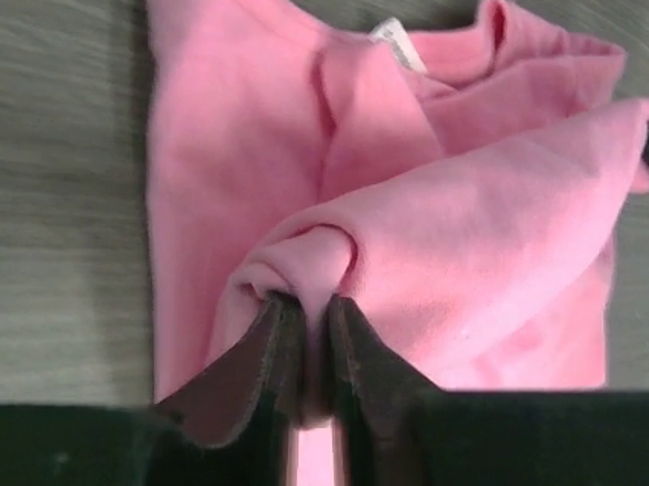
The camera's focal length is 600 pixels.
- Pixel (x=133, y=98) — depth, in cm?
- 18.0 centimetres
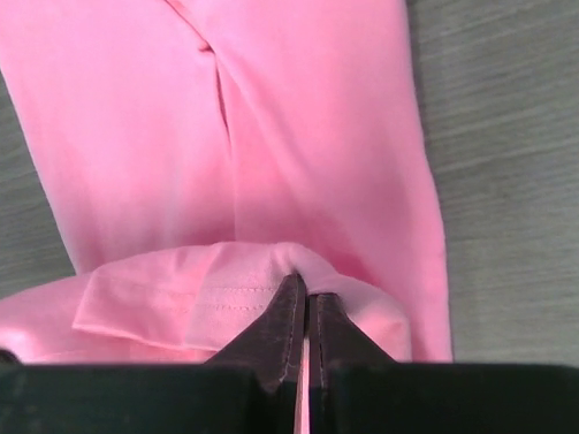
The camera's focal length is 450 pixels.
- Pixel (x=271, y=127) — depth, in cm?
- 19.9 centimetres
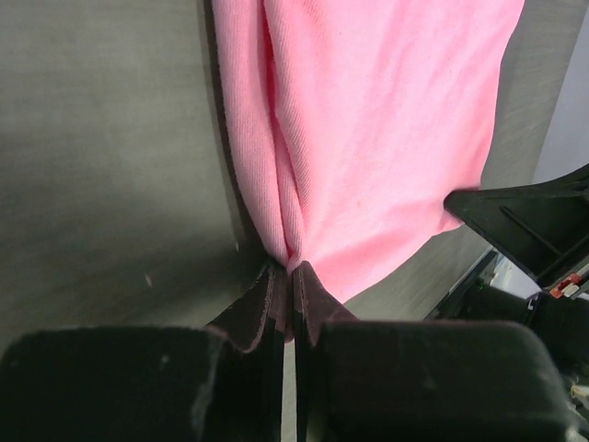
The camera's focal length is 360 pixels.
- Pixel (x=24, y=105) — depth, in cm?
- 7.5 centimetres
